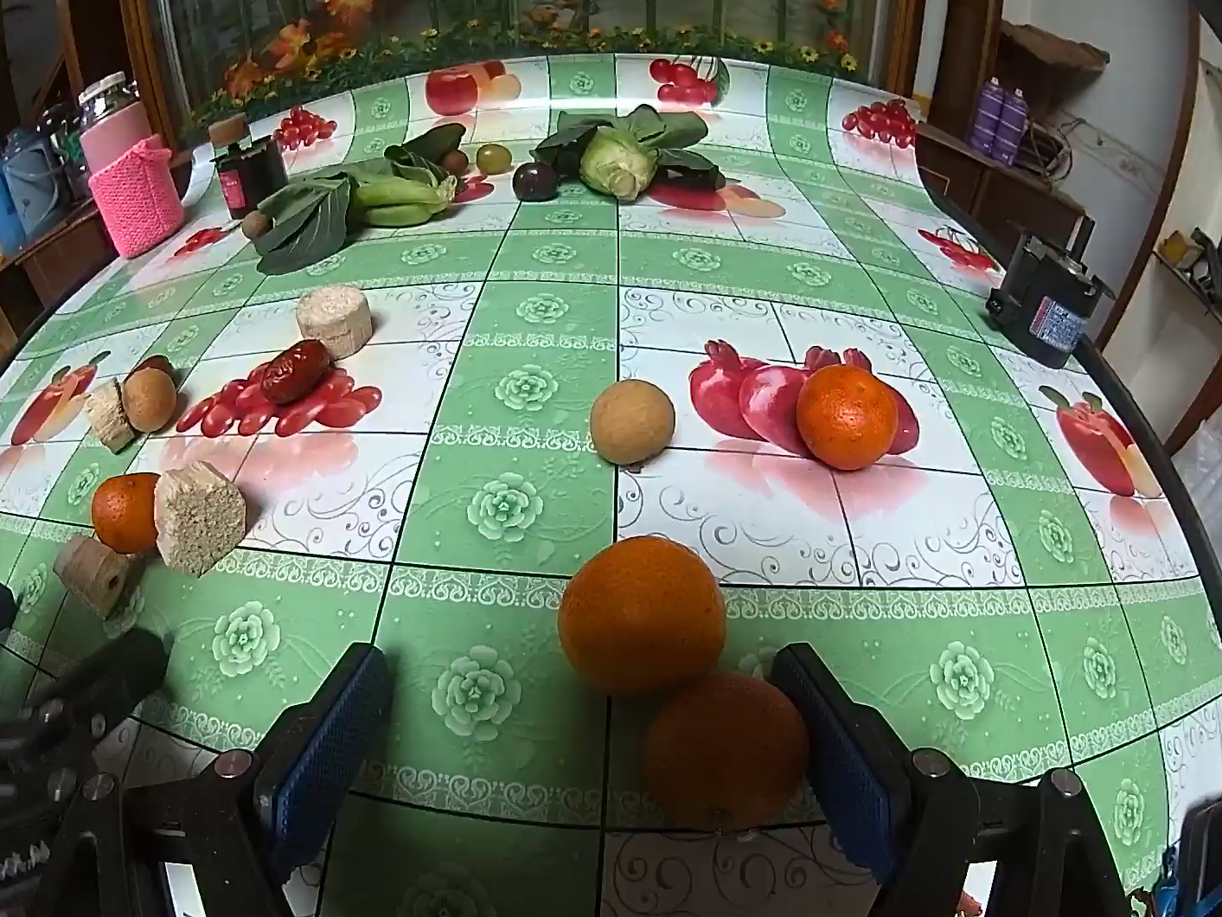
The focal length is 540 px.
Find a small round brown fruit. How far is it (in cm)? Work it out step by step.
Position in the image: (630, 417)
Edge pixels: (632, 379), (632, 464)
Apparent span = 464 - 379 = 85 px
Actual span: about 2.4 cm
Depth = focal length * actual span / apparent span = 540 * 2.4 / 85 = 15.2 cm
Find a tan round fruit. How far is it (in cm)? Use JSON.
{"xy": [726, 753], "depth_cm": 8.6}
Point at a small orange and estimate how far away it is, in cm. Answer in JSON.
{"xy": [847, 409], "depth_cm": 13.8}
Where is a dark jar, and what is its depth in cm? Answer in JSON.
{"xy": [251, 167], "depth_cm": 30.0}
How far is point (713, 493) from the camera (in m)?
0.149
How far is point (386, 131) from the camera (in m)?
0.394
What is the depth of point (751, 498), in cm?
14.8
